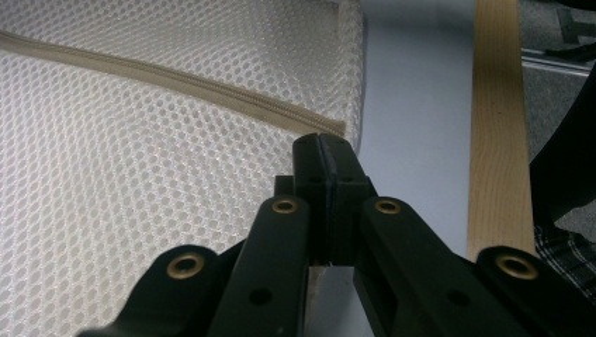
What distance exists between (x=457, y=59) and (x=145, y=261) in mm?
154

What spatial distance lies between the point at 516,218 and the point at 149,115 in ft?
0.50

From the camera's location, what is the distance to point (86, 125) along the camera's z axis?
0.12 meters

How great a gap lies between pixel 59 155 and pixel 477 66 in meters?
0.19

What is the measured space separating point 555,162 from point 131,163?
312mm

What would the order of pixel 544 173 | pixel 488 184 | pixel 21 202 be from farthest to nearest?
pixel 544 173
pixel 488 184
pixel 21 202

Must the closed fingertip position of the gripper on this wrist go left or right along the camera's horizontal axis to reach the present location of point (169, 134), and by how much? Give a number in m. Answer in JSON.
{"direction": "left", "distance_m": 0.059}

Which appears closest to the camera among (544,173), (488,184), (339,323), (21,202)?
(339,323)

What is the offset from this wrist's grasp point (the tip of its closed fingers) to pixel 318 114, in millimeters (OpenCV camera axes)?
(-2, -27, 5)

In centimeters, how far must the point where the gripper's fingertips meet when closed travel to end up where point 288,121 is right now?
2.8

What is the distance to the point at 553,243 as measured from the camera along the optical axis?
19.6 cm

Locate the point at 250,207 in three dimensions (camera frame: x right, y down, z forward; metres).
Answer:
(-0.014, 0.012, 0.093)

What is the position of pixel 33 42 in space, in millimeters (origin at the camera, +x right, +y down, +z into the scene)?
(-126, -60, 145)

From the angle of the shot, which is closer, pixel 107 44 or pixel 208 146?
pixel 208 146

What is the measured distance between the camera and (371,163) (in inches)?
4.53

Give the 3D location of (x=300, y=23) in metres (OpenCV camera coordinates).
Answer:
(0.002, -0.071, 0.148)

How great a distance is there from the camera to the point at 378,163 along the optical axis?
11.5 cm

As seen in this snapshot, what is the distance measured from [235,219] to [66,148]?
76 millimetres

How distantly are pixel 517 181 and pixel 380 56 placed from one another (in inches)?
3.22

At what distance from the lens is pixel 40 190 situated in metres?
0.11

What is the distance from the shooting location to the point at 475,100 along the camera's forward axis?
145mm

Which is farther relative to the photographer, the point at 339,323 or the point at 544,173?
the point at 544,173

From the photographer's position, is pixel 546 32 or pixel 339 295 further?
pixel 546 32

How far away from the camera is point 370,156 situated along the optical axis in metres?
0.12

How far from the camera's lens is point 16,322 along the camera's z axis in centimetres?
8.5

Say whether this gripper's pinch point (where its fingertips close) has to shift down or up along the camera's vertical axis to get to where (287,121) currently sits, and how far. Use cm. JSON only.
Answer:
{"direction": "up", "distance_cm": 2.4}

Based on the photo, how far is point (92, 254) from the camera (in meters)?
0.09
